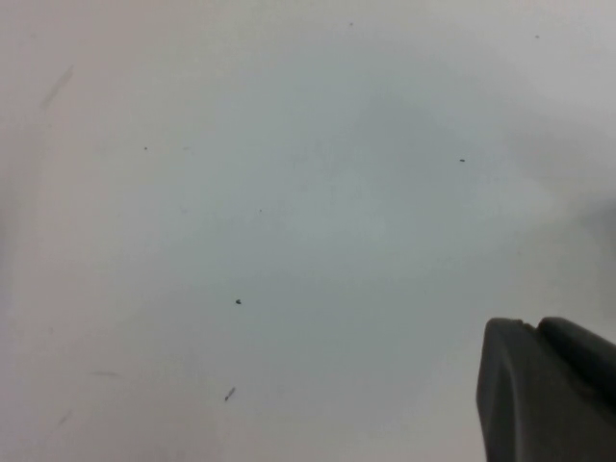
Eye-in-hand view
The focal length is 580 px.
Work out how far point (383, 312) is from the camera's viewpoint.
About 296 mm
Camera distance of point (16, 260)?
About 350 mm
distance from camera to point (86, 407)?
About 283 mm
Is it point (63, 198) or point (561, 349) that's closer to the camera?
Point (561, 349)
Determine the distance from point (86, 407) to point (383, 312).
About 152 mm
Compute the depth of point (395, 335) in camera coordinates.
About 287 mm
